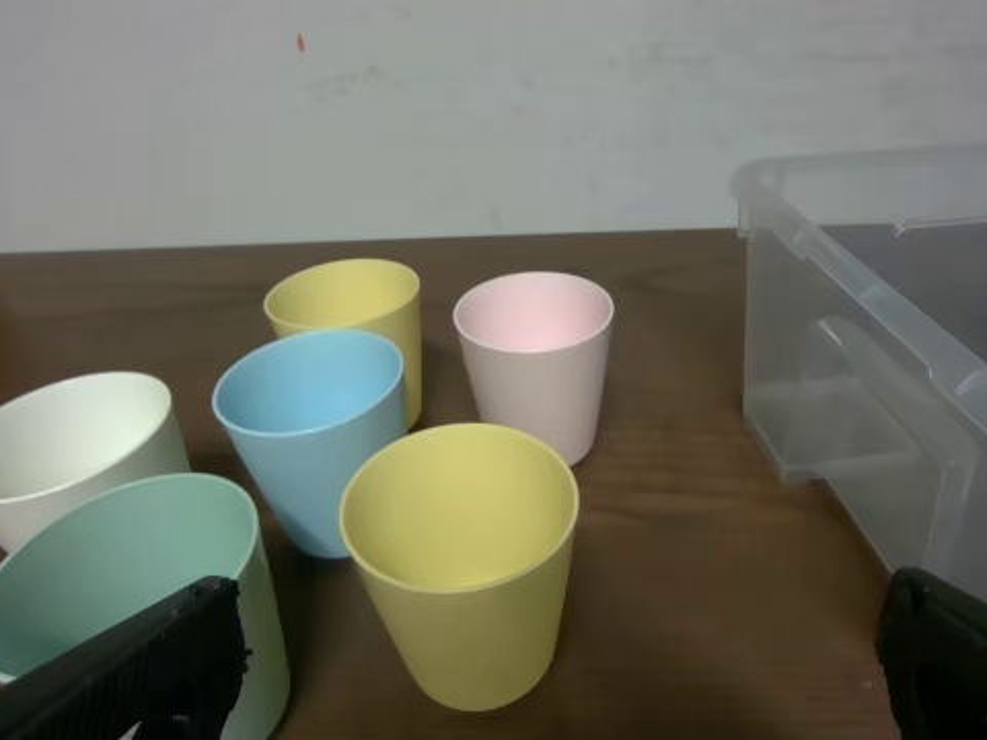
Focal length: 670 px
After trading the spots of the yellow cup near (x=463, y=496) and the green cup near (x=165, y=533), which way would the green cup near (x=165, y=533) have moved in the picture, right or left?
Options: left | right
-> right
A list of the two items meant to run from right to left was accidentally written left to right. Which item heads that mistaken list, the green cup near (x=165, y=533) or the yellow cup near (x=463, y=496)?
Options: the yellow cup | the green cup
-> the green cup
